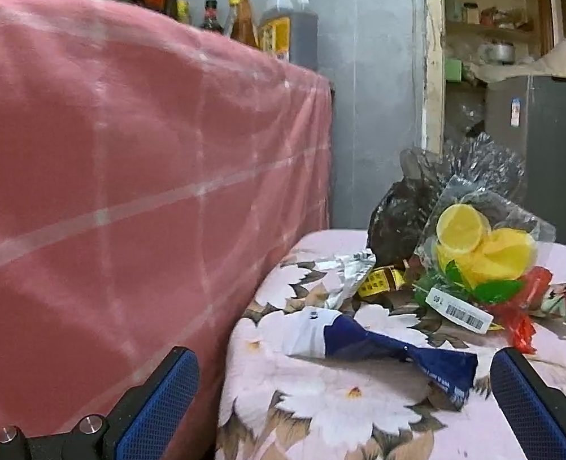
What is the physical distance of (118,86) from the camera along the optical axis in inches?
6.75

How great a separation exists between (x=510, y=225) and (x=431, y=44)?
596mm

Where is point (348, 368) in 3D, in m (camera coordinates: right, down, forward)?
(0.046, 0.101, 0.235)

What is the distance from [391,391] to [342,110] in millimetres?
659

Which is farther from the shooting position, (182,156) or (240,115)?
(240,115)

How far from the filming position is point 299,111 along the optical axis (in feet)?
1.591

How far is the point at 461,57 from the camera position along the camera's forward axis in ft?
5.299

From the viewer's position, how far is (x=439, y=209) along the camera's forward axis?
262 millimetres

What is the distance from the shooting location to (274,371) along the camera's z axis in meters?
0.246

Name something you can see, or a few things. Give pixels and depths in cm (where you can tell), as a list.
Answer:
- red wrapper (523, 322): 22.4 cm
- red checked cloth (86, 209): 16.4 cm
- silver foil scrap (348, 274): 30.0 cm
- blue wrapper (385, 351): 22.0 cm
- dark crumpled bag (425, 204): 28.8 cm
- clear lemon-print bag (484, 255)

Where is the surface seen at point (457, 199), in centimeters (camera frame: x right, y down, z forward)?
(14.1, -2.7, 25.6)

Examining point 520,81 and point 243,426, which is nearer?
point 243,426

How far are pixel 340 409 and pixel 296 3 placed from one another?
678mm

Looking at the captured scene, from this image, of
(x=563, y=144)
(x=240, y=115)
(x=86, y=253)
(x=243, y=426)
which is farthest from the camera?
(x=563, y=144)

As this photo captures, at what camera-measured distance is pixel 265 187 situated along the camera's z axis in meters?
0.393

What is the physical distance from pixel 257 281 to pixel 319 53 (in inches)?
22.83

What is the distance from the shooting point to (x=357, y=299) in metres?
0.341

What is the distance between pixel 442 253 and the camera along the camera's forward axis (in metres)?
0.253
